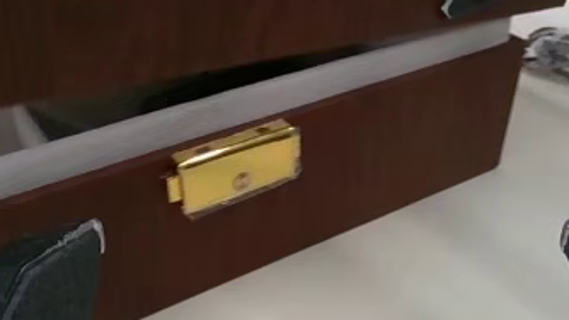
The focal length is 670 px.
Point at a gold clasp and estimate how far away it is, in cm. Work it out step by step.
Position in the image: (220, 172)
Endpoints: (168, 190), (300, 146)
Size in the image = √((300 − 168)² + (190 − 146)²) = 139 px
Actual size ≈ 3.6 cm
Distance = focal length × actual size ÷ size in the image = 670 × 3.6 ÷ 139 = 17.4 cm
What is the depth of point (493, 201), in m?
0.228
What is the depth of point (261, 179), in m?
0.171
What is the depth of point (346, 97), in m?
0.182
